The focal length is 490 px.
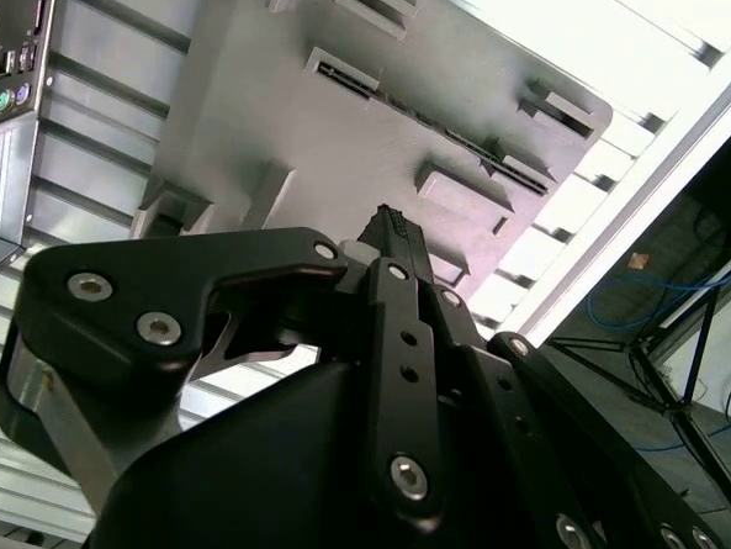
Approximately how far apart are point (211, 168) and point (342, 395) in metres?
0.232

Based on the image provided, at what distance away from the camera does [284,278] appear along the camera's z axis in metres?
0.105

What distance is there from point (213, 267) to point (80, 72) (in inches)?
9.43

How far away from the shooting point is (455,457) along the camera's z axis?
0.275ft

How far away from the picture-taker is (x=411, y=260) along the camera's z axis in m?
0.140

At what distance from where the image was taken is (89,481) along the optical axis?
0.230ft

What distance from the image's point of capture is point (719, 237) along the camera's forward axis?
3.835 ft

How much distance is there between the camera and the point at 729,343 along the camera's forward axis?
122.3 centimetres

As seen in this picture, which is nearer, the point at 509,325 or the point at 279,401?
the point at 279,401

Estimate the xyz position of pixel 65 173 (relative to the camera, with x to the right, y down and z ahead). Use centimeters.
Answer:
(-18.4, -6.2, 29.4)

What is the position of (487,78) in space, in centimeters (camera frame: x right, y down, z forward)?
(6.4, -10.2, 25.4)

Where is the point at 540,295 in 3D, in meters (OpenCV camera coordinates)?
(0.119, 0.014, 0.333)

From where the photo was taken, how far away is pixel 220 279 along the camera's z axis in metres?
0.092

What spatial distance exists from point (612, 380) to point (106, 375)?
1254 mm

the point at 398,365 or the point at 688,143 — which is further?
the point at 688,143

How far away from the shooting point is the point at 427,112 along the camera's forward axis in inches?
10.36

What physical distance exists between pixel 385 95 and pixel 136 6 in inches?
5.36

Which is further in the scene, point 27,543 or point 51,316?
point 27,543

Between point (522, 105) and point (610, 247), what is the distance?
0.379 ft

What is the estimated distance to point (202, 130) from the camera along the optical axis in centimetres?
27.2

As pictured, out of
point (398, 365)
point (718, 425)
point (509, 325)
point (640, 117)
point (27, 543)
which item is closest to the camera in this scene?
point (398, 365)

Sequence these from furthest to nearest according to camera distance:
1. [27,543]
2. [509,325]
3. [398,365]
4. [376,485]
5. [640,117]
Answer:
1. [27,543]
2. [509,325]
3. [640,117]
4. [398,365]
5. [376,485]

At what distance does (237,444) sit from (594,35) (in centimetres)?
26.6
